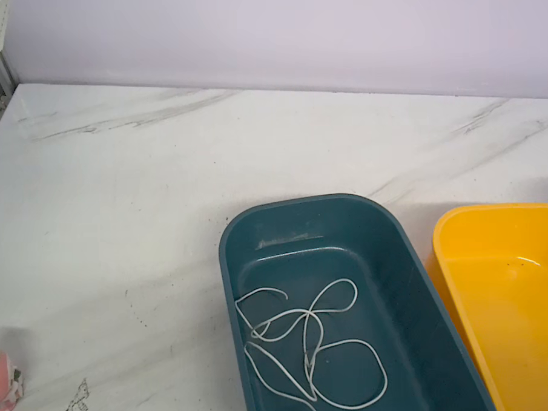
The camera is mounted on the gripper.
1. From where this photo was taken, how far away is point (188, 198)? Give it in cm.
45.5
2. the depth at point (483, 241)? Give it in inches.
16.4
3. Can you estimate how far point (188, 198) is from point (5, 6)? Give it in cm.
22.4
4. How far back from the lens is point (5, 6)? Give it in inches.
13.2
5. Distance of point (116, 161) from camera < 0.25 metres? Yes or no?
no
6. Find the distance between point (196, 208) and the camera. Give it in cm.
44.8
